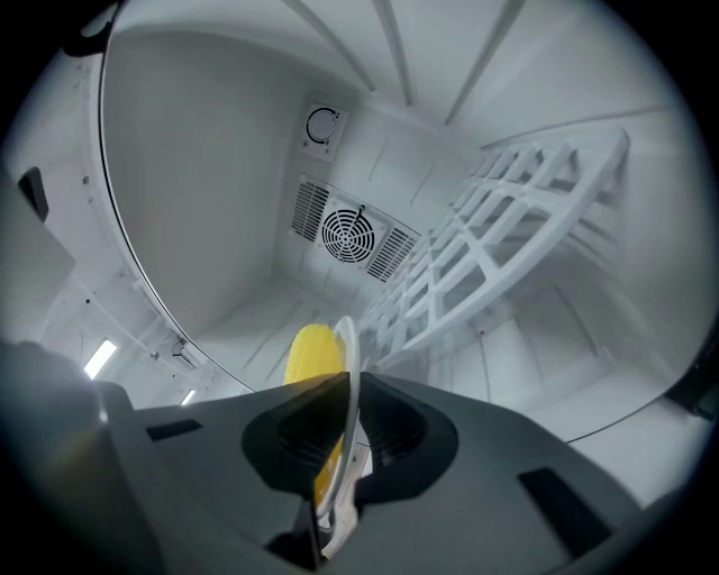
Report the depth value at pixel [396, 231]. 218 mm
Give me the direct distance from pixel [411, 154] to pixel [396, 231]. 97 mm
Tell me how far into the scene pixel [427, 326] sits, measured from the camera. 83 mm
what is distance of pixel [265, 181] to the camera 194 mm
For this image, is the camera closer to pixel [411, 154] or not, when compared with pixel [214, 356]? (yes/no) Yes
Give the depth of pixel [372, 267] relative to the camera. 264 mm
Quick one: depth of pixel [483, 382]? 173 mm
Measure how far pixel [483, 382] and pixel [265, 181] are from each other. 394 mm
